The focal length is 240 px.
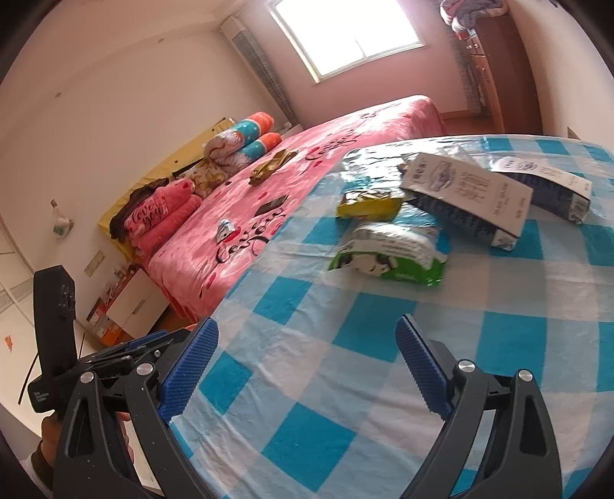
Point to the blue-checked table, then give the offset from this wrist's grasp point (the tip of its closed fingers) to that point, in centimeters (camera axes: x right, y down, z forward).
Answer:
(499, 299), offset (14.5, -0.1, 0.6)

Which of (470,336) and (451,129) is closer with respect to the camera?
(470,336)

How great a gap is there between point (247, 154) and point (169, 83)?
4.848 feet

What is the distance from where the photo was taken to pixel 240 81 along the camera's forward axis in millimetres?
2466

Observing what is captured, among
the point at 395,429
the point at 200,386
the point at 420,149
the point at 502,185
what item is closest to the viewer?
the point at 395,429

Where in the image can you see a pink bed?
(292, 191)

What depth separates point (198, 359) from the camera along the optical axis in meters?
0.087

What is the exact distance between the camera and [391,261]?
0.198 meters

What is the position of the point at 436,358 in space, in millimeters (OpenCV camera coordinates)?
(48, 39, 73)

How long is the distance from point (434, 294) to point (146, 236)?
1821 millimetres

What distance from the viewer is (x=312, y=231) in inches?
12.90

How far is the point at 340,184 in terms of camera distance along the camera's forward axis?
0.395 m

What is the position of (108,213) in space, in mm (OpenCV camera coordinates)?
(-1831, -366, 1559)

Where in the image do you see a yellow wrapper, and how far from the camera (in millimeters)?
(368, 203), 232 millimeters

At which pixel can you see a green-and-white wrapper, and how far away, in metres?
(392, 253), 0.193 metres

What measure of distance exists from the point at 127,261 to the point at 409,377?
2.359m

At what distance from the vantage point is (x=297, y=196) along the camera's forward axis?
0.758 metres

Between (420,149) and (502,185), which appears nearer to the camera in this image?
(502,185)

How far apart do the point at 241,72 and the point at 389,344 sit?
3574mm

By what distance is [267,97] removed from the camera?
2722 mm

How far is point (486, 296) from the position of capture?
0.474 feet
